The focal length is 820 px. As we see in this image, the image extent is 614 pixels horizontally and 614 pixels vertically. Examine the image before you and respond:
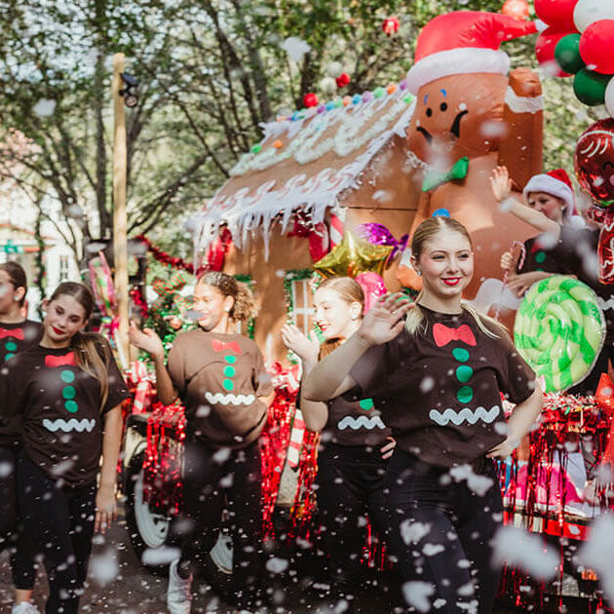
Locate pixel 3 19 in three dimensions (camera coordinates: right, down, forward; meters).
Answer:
(-4.38, -4.16, 11.76)

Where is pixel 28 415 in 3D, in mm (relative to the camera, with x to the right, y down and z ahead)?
(-1232, 481, 3621)

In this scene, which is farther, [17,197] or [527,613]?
[17,197]

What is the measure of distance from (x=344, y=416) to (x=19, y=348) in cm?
188

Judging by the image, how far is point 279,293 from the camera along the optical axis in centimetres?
736

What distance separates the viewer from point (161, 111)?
50.5ft

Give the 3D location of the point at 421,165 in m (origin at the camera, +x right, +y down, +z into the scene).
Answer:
(0.93, -1.15, 6.62)

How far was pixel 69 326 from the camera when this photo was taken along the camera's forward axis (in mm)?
3639

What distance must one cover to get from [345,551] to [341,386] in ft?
3.75

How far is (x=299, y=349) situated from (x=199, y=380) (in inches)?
50.2

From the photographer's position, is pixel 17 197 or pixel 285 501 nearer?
pixel 285 501

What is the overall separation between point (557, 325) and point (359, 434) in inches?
46.1

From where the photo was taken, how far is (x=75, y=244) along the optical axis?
14573 millimetres

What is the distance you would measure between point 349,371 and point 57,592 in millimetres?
1705

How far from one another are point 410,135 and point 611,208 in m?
2.39

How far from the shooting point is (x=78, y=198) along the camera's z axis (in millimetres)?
15198

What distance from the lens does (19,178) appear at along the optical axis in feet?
48.3

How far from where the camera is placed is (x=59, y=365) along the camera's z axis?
3.63 meters

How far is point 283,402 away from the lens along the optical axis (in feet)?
14.8

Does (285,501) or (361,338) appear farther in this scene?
(285,501)

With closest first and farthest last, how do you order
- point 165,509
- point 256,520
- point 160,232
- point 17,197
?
point 256,520 < point 165,509 < point 17,197 < point 160,232

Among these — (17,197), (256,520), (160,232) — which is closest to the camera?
(256,520)

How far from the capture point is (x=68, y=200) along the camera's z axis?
14.4 m
